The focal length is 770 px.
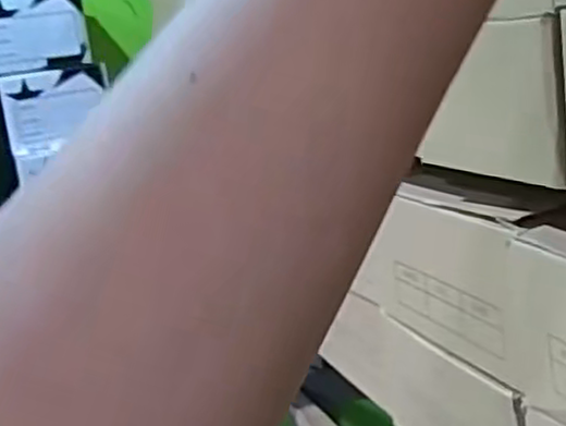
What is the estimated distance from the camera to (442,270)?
56.2 centimetres

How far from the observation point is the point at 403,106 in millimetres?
154

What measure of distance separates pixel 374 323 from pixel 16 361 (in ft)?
1.92

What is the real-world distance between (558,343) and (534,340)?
0.03 meters

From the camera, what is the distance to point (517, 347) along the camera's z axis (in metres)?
0.49

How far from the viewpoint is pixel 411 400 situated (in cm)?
65.5

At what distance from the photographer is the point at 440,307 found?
57.8 centimetres

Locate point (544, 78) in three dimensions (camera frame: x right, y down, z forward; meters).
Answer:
(0.144, -0.074, 0.414)

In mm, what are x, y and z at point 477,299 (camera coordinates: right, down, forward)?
(132, 58, 523)

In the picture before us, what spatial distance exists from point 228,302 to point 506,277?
0.37 m

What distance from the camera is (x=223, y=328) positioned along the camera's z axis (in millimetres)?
140

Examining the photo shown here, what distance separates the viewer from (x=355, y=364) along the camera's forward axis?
756 millimetres

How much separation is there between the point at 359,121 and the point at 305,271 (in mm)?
30

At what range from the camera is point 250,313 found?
14.2 centimetres

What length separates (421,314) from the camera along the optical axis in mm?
604

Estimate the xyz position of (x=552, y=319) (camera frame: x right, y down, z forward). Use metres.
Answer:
(0.154, 0.060, 0.440)

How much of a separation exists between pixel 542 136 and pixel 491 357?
16.6cm
